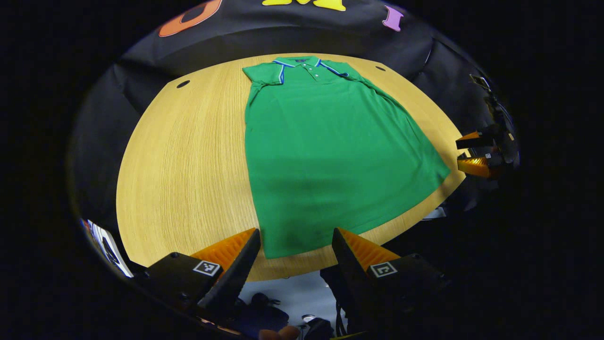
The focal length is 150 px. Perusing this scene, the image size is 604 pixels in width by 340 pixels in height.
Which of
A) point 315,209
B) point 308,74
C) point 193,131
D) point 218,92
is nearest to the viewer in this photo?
point 315,209

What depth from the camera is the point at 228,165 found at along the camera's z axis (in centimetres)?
21.1

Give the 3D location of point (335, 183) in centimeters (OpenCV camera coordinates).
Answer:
(5.1, 1.7, 21.2)

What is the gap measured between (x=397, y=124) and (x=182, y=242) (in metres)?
0.484

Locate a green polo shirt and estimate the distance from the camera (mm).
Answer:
[325,141], 241 mm

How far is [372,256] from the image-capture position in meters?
0.089

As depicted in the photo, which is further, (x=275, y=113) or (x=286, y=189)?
(x=275, y=113)

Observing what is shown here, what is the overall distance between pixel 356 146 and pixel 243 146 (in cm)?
19.0

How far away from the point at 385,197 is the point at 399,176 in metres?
0.055

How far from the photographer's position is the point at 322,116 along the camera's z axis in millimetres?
264

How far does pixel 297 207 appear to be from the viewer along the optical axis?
0.195 metres

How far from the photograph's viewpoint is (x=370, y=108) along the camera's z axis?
287 millimetres

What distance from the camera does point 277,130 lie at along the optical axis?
0.242 m

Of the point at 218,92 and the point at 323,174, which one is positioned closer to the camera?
the point at 323,174

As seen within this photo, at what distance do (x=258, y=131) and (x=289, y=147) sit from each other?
6.5 cm

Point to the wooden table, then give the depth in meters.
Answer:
(188, 156), 0.208 meters

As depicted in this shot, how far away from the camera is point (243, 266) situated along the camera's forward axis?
93 millimetres

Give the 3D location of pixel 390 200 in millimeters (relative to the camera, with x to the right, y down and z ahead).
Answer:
(145, 49, 207)

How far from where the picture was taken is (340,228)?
0.147 m
